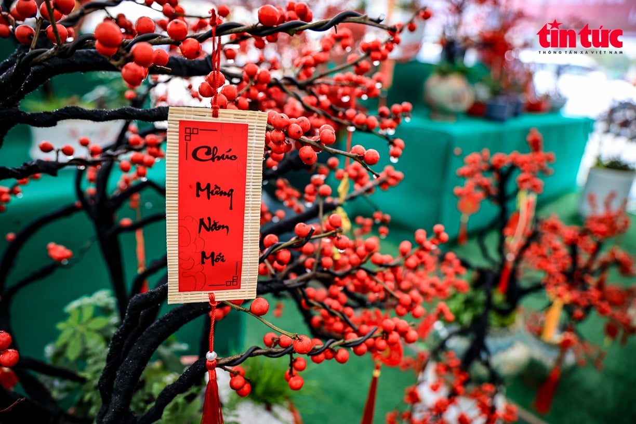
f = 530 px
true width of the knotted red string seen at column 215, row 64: 0.4 centimeters
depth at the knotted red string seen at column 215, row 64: 31.4 centimeters
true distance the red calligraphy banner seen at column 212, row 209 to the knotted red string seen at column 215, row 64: 8.6 centimeters
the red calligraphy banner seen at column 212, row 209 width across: 5.3 centimeters
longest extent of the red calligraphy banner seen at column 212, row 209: 10.9 centimeters
